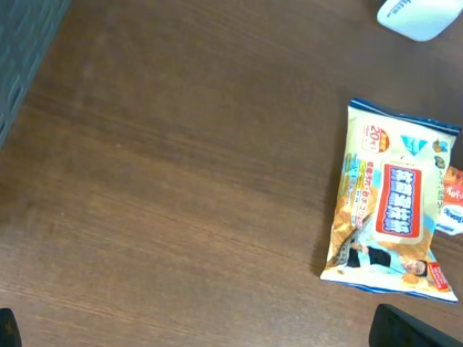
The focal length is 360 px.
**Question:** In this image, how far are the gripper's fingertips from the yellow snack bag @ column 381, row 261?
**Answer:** Something like 13.8 in.

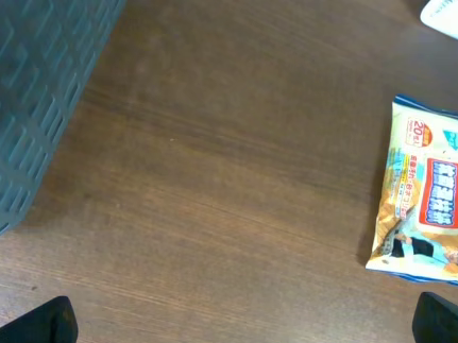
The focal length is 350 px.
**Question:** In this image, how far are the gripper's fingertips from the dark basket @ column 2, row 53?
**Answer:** Something like 7.6 in.

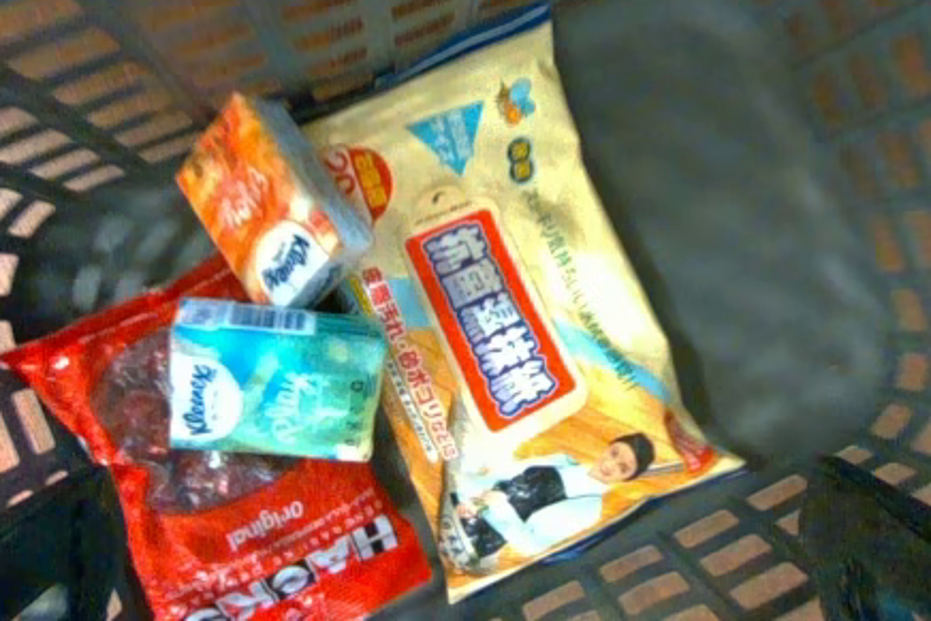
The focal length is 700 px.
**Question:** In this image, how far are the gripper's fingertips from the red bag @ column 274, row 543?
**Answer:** Something like 8.3 in.

